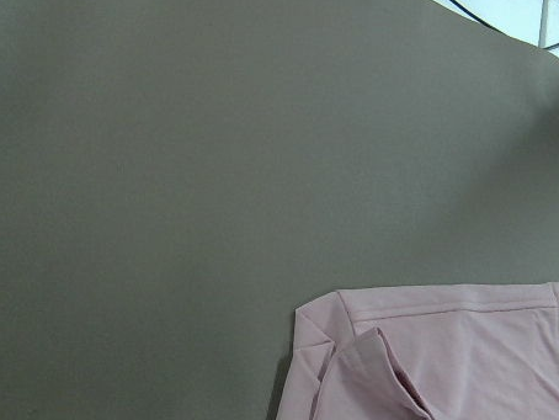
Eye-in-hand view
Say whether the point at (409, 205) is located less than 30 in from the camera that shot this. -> yes
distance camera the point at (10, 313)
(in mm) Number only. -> 226
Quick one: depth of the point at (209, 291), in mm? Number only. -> 254
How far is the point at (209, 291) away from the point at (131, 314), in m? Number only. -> 0.035
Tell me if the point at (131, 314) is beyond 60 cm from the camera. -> no
